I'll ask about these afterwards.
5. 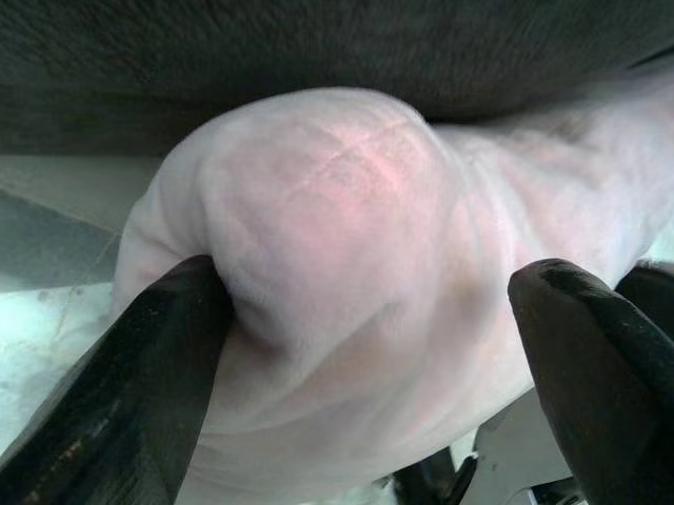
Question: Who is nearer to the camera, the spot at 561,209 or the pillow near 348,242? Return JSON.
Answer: {"estimate": "pillow near 348,242"}

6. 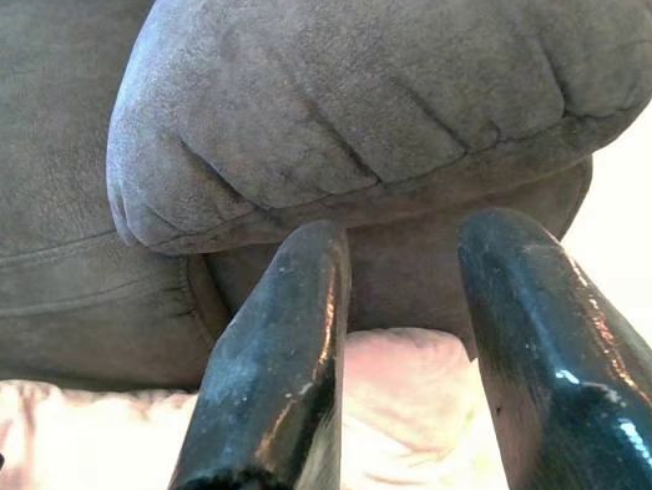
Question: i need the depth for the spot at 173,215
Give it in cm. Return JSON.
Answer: {"estimate_cm": 22.3}

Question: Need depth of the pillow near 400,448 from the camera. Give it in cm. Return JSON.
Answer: {"estimate_cm": 36.1}

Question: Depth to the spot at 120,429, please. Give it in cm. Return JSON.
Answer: {"estimate_cm": 35.9}

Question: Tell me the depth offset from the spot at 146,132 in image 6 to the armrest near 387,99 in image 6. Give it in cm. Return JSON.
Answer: {"estimate_cm": -4.0}

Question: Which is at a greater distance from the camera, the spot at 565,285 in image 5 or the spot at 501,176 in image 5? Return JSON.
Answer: {"estimate": "spot at 501,176 in image 5"}

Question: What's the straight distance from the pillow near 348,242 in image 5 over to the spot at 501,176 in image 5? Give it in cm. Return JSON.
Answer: {"estimate_cm": 9.1}

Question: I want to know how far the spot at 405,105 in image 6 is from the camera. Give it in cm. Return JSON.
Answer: {"estimate_cm": 17.8}

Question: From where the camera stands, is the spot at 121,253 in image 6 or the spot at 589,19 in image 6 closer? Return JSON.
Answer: {"estimate": "spot at 589,19 in image 6"}

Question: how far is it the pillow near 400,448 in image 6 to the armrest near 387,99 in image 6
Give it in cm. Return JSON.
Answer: {"estimate_cm": 27.2}

